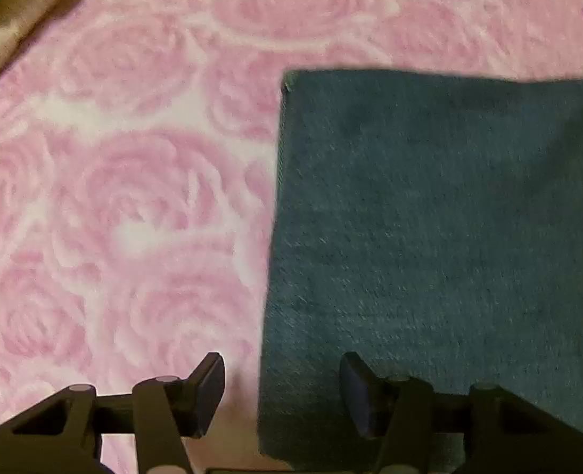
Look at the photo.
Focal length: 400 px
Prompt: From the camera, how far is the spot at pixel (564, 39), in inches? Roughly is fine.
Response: 12 in

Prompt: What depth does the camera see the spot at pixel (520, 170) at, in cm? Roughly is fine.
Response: 22 cm

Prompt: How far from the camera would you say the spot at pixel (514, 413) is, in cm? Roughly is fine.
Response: 8 cm

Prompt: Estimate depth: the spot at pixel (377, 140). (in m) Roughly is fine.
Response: 0.24 m

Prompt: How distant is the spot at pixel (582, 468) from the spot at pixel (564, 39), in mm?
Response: 428 mm

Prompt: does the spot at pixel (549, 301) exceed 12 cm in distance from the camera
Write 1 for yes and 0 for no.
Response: 1

